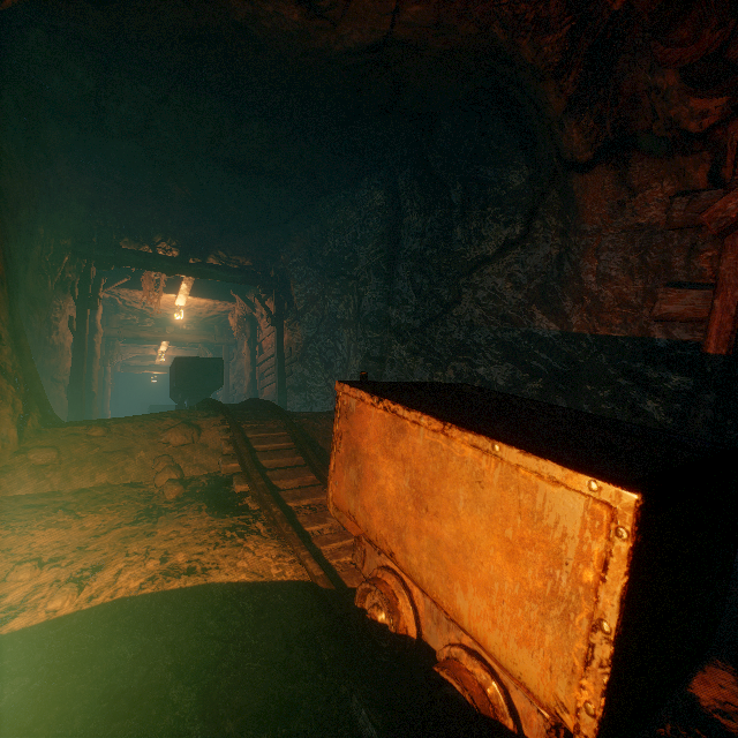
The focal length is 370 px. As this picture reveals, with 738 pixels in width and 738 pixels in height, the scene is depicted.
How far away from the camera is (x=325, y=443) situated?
4934 millimetres

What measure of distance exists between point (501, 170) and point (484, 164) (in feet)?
0.94

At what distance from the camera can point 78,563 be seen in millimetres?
2441

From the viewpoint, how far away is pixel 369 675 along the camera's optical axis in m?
1.86

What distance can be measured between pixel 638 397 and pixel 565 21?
3.17 metres

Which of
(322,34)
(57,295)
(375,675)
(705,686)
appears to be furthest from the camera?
(57,295)

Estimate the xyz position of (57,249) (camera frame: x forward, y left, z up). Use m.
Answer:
(6.61, 5.59, 2.14)

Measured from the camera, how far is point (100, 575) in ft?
7.46

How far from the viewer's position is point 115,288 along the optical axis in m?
10.2

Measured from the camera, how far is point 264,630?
204cm

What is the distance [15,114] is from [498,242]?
20.8 ft

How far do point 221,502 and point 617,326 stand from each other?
4.07m

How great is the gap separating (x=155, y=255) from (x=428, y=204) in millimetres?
6886

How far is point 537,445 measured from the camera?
6.82ft

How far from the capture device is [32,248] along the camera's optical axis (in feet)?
19.4

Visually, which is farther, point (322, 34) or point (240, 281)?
point (240, 281)

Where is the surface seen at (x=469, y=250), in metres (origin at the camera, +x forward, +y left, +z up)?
(5.03, -1.38, 1.61)

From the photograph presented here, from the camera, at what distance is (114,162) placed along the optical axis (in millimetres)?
6301

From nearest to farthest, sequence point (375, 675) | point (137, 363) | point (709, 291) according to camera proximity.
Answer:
point (375, 675)
point (709, 291)
point (137, 363)

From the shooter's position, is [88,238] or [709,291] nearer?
[709,291]

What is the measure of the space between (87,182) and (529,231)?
24.9 feet

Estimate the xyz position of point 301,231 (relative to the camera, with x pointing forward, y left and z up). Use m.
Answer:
(8.71, 1.59, 3.25)

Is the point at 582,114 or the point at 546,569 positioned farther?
the point at 582,114
